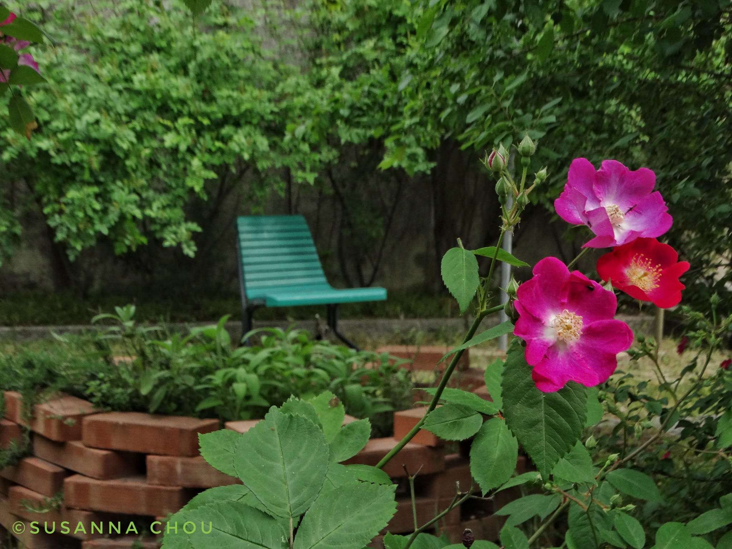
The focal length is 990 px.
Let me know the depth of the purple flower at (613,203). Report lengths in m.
About 0.677 metres from the camera.

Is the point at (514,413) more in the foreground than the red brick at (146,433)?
Yes

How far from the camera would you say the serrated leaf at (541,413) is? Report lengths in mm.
Approximately 595 millimetres.

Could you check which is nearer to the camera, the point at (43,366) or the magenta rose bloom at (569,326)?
The magenta rose bloom at (569,326) is the nearer one.

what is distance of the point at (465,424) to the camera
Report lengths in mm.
I'd estimate 717 millimetres.

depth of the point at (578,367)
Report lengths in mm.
Roughly 599 millimetres from the viewpoint.

